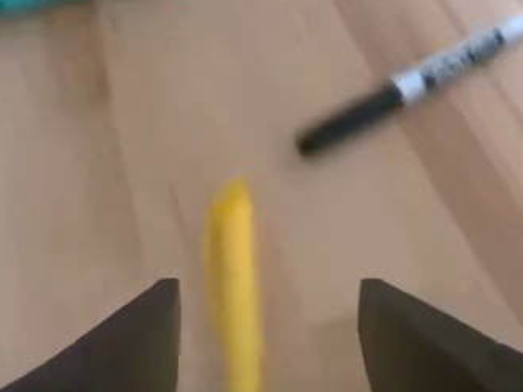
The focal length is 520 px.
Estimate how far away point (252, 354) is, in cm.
16.2
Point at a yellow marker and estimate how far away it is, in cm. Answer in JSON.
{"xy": [231, 252], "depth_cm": 17.7}
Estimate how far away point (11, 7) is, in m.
0.222
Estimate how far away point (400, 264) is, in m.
0.180
